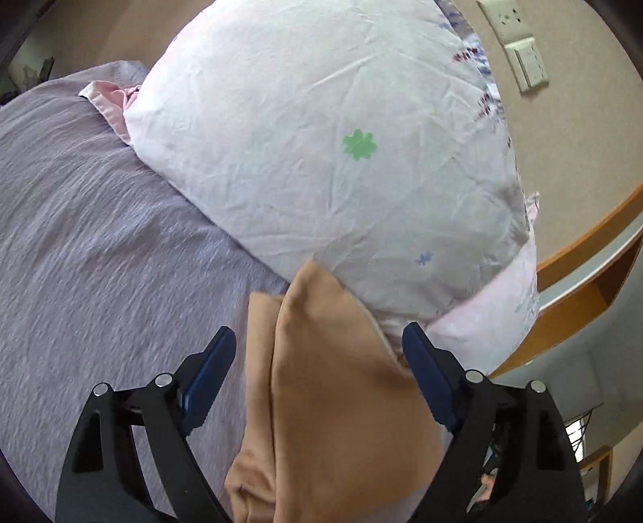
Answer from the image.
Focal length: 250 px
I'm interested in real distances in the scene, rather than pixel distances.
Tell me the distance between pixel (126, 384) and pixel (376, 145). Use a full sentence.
Pixel (126, 384) and pixel (376, 145) sit about 0.226 m from each other.
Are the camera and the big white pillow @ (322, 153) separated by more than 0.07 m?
yep
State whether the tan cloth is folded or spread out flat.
The tan cloth is folded.
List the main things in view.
Pillow, tan cloth, greyish-purple bed cover, wall socket and switch, wooden furniture or trim, black and blue gripper
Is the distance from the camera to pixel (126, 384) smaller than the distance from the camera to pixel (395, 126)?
yep
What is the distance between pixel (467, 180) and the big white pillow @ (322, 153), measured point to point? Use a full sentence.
The distance separating pixel (467, 180) and the big white pillow @ (322, 153) is roughly 0.148 m.
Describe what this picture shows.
A gripper reaches over a bed with a greyish-purple cover, where a tan cloth lies beside a pale pillow with small printed shapes.
